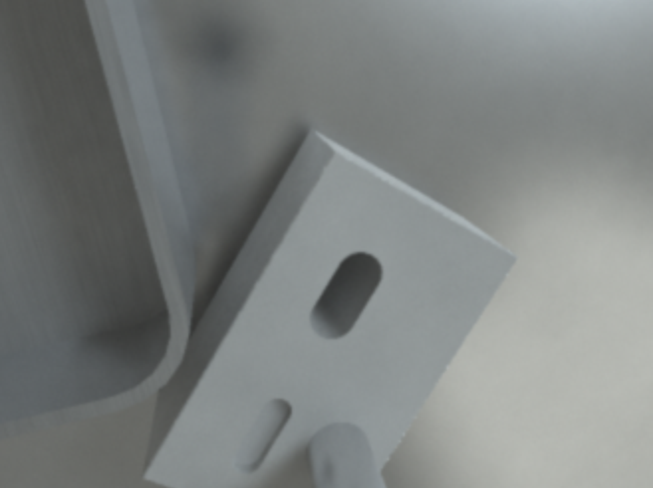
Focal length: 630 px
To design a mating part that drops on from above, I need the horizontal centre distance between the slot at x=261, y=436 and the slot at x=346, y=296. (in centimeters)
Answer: 5.4
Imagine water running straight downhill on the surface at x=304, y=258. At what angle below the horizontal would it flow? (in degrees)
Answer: 0
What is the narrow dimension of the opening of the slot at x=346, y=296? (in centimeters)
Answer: 1.5
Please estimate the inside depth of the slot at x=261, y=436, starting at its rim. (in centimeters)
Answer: 0.5
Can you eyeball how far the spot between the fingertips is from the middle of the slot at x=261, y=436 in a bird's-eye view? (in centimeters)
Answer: 2.5
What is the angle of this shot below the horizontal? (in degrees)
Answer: 71
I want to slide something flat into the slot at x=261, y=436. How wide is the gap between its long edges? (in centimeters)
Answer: 1.0
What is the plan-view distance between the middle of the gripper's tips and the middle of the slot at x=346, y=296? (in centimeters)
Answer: 3.0
